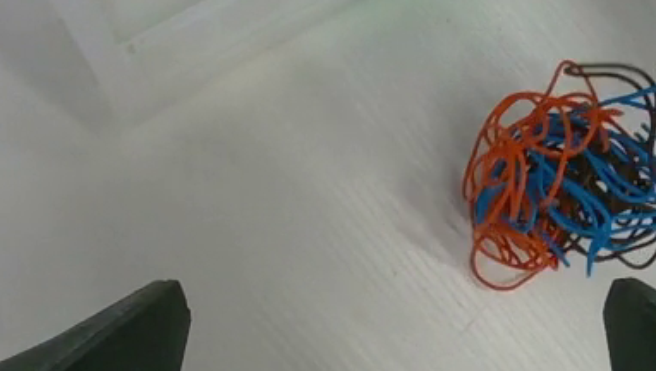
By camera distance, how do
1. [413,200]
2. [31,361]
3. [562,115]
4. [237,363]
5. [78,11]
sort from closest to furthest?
[31,361]
[78,11]
[562,115]
[237,363]
[413,200]

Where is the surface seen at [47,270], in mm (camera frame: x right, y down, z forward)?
(-105, 32, 290)

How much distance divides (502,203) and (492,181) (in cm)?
1.1

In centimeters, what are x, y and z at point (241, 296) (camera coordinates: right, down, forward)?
(-3.4, 4.5, 30.3)

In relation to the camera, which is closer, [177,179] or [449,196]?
[177,179]

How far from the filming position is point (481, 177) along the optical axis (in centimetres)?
29.9

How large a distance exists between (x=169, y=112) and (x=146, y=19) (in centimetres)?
3.8

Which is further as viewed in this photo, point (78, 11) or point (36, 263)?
point (36, 263)

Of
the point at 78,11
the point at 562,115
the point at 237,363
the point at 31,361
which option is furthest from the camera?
the point at 237,363

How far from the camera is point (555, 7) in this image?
347 mm

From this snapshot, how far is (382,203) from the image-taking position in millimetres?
319

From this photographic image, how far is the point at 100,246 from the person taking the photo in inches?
11.62

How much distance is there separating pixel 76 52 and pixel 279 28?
81 millimetres

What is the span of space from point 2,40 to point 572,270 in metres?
0.26

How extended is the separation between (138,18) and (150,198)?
0.07 metres

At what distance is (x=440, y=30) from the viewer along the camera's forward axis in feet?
1.09

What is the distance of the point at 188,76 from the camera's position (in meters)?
0.28

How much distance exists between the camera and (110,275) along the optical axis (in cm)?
29.4

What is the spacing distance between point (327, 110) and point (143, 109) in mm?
74

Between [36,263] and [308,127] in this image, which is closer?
[36,263]

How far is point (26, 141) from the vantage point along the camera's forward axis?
295 mm

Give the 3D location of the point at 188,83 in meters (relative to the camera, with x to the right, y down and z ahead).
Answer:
(-0.056, -0.041, 0.309)

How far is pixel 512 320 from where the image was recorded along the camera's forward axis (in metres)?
0.32
